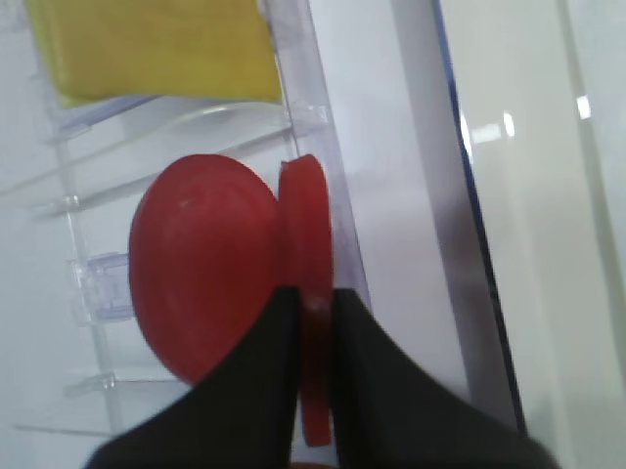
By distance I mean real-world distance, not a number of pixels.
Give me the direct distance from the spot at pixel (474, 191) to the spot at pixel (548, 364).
62 millimetres
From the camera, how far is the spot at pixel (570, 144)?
150 millimetres
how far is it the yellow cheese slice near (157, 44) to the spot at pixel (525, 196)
131 millimetres
